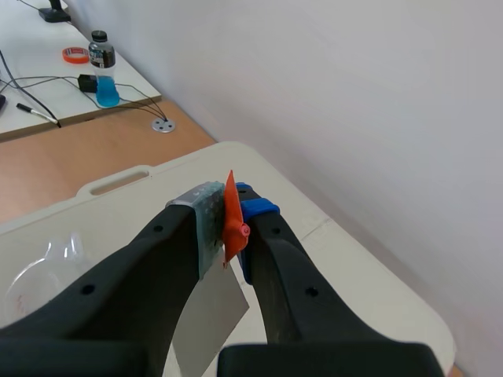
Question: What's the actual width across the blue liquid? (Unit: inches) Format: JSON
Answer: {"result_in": 2.3}

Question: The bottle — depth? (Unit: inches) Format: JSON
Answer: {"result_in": 33.7}

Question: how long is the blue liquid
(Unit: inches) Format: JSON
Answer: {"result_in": 3.6}

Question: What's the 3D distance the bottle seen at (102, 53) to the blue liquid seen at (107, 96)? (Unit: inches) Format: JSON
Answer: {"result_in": 5.8}

